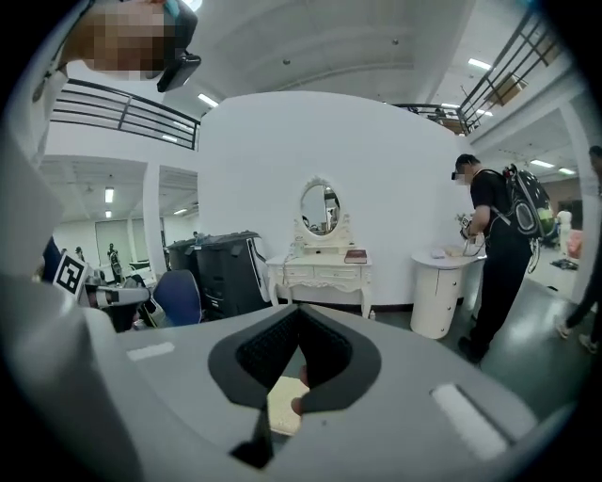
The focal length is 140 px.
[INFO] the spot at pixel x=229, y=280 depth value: 1153 millimeters
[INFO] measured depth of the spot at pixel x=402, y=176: 1164 millimeters
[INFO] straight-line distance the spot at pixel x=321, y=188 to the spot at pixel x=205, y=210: 1989 millimeters
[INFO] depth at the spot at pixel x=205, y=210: 2167 millimeters
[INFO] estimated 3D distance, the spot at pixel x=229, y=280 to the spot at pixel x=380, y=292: 1516 millimeters
